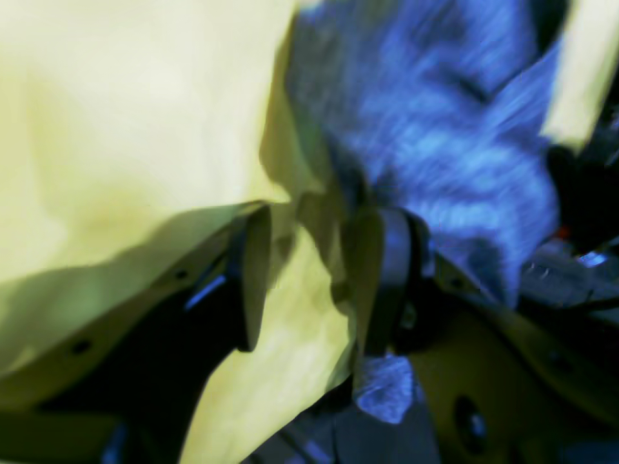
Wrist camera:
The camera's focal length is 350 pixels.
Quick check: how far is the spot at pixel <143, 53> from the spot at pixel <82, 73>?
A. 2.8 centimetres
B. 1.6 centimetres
B
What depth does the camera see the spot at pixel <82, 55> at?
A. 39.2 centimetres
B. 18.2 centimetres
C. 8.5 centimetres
C
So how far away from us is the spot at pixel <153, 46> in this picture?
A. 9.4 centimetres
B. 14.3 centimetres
A
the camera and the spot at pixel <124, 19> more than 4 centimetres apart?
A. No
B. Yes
B
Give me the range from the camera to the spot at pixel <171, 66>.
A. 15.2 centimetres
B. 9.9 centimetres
B
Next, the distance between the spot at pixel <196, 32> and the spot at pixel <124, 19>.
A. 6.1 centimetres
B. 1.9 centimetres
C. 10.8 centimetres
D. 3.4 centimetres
B
